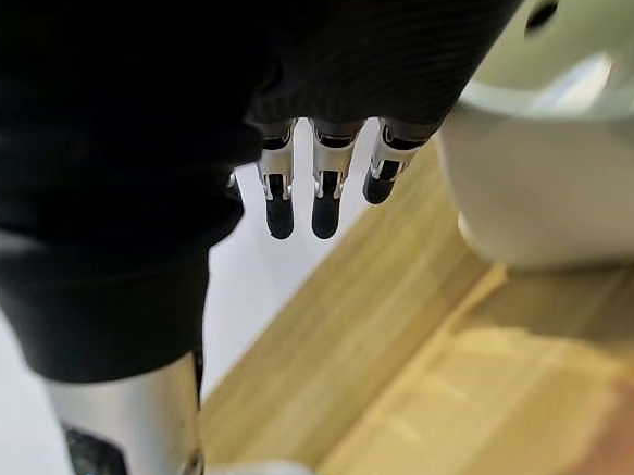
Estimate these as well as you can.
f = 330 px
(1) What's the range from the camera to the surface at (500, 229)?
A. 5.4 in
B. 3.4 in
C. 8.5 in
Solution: A. 5.4 in
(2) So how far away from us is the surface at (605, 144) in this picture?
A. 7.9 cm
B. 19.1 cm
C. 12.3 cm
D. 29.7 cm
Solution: A. 7.9 cm
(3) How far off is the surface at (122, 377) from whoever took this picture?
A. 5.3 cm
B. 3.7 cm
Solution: A. 5.3 cm
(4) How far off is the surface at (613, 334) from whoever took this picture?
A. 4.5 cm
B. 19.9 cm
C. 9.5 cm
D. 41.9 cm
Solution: C. 9.5 cm
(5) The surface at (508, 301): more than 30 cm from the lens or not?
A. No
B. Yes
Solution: A. No
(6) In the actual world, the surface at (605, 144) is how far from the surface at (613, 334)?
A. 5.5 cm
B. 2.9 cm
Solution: A. 5.5 cm
